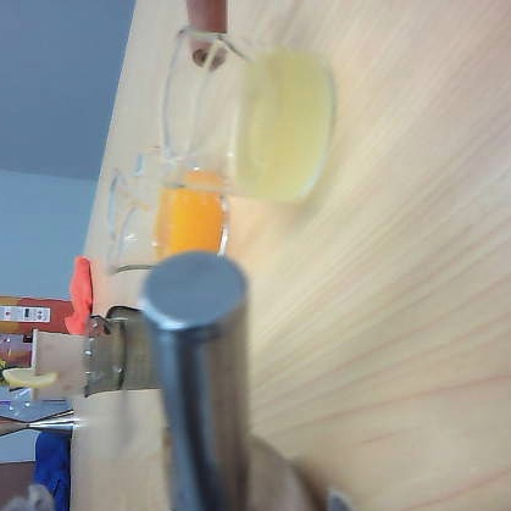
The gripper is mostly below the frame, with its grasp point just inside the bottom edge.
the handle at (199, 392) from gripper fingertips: 0.020 metres
